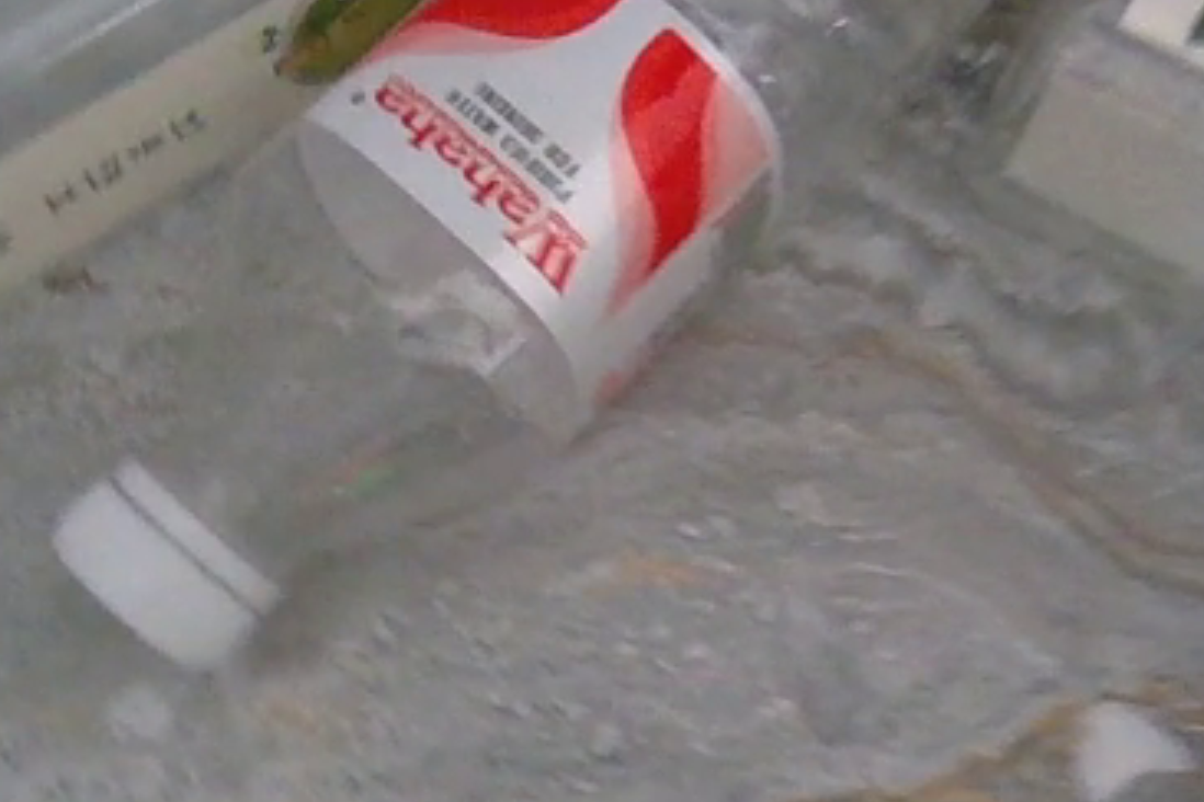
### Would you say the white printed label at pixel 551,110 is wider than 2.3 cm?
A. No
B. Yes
B. Yes

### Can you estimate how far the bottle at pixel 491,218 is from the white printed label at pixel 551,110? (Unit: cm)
1.9 cm

